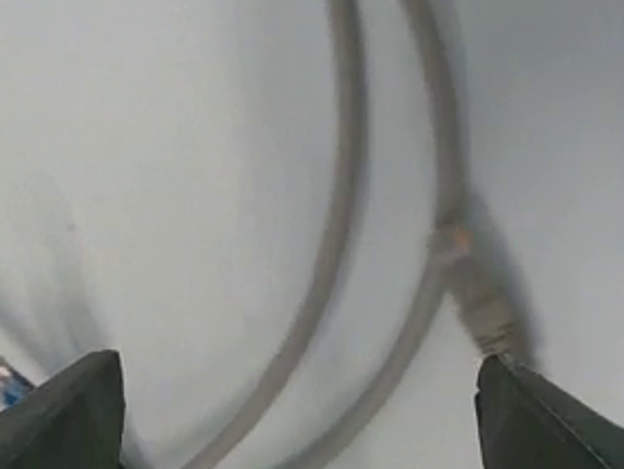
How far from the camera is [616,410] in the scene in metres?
0.221

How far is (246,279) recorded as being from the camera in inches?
10.11

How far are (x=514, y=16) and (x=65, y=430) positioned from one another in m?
0.144

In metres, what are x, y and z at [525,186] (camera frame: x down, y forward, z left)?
(-0.012, 0.215, -0.053)

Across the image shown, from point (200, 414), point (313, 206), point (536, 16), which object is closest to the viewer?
point (536, 16)

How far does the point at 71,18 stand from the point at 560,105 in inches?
5.53

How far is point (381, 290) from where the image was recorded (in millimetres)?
240

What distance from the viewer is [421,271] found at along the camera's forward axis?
23.3 cm

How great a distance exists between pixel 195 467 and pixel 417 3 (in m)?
0.158

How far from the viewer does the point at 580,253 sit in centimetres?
21.4

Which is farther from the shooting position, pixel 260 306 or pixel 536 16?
pixel 260 306

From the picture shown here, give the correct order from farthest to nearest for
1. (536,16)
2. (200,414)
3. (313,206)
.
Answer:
(200,414), (313,206), (536,16)

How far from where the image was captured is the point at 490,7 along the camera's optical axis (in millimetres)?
207

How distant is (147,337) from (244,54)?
0.097 m

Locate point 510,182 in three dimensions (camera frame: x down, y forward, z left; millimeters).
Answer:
(-13, 217, -49)

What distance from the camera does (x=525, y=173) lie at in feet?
0.703

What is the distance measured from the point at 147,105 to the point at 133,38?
0.019 meters

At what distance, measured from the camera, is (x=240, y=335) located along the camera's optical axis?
0.861 ft

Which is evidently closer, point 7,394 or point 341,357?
point 341,357

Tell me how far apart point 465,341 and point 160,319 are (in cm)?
9.7

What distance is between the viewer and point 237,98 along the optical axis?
0.791 feet

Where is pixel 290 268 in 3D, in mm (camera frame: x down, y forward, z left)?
(10, 250, 6)

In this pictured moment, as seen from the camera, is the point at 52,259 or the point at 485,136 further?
the point at 52,259
